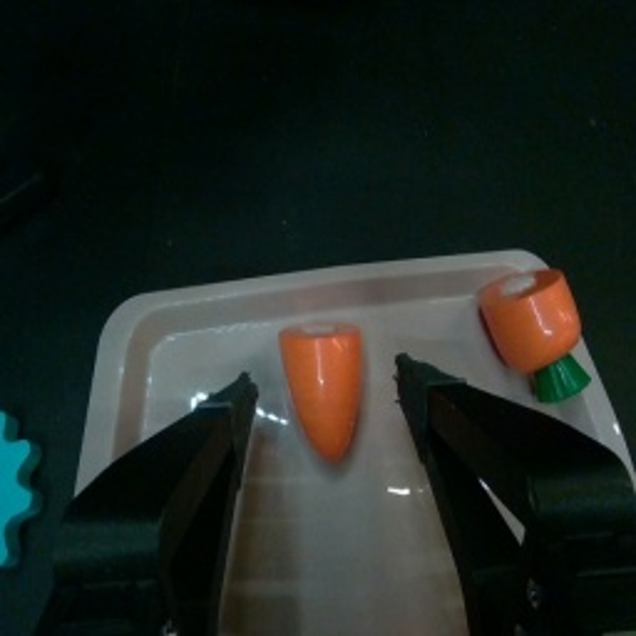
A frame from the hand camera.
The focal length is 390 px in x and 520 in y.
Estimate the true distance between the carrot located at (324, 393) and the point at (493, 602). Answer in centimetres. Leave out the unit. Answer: 7.3
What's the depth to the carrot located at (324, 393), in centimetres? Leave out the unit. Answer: 14.8
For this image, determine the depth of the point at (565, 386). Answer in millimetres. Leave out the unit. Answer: 160
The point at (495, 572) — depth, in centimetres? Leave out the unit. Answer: 10.0
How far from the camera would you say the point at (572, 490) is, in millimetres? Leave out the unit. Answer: 72
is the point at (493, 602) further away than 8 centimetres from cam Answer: Yes.
